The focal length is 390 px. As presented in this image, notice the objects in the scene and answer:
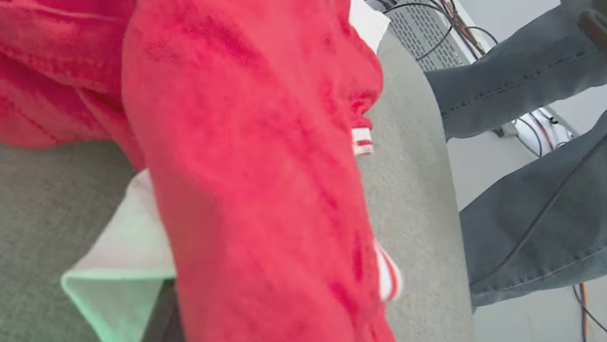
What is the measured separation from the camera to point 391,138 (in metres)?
0.29

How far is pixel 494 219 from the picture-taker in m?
0.59

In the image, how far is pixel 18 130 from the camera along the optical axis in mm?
113

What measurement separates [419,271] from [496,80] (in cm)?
60.9

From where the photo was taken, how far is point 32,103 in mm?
111

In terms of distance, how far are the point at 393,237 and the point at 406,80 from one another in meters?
0.17

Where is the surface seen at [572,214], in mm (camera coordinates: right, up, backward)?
(317, -51, -535)

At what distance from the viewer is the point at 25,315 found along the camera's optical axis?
96mm

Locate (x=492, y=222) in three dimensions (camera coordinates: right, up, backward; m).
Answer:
(0.249, -0.069, -0.588)

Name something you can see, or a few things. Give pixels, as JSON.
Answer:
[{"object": "garment", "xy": [255, 166]}]

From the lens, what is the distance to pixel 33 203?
0.11m

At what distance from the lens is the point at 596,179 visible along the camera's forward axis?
52.0 cm

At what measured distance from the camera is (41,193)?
4.43 inches
